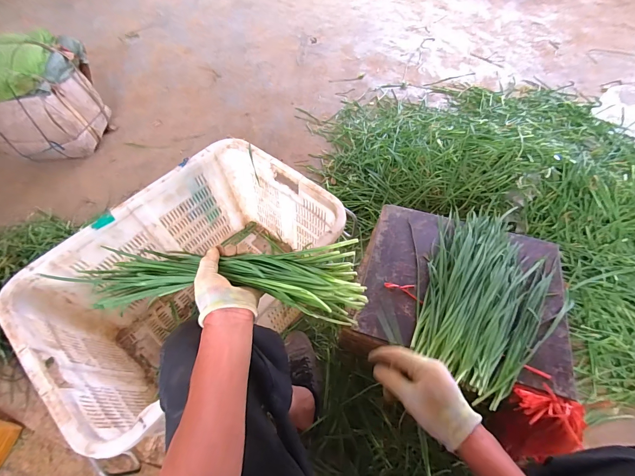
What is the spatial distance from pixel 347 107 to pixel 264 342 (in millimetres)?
1231

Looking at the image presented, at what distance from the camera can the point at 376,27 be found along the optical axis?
1871 mm

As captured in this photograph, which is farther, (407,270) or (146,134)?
(146,134)

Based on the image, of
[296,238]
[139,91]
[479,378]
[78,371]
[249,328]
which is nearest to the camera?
[249,328]

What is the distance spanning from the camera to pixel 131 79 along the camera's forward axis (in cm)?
164.3

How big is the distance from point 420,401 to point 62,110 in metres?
1.536

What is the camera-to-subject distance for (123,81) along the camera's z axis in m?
1.628

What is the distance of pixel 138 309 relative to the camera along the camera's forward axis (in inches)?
37.26

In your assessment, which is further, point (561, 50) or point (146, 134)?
point (561, 50)

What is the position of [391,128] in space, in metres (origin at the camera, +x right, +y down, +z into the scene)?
(0.314, -0.463, 1.294)

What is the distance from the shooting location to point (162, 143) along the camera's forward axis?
4.465 ft

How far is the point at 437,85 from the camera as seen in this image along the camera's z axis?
1546 millimetres

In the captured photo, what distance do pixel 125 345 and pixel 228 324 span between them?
70.4 cm

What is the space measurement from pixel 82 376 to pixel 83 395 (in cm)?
7.0

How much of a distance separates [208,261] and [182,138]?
114.8 cm

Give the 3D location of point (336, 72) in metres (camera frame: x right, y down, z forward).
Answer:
(0.103, -0.871, 1.613)

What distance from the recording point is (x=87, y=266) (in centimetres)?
76.1

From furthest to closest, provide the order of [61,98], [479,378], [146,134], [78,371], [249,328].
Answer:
[146,134]
[61,98]
[78,371]
[479,378]
[249,328]

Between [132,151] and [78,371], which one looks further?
[132,151]

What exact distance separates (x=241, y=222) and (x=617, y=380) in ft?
3.916

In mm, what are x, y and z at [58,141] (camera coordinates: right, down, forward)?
(-1036, -387, 1225)

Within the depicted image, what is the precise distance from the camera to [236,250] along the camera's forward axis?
49.0cm

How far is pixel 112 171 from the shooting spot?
131.9cm
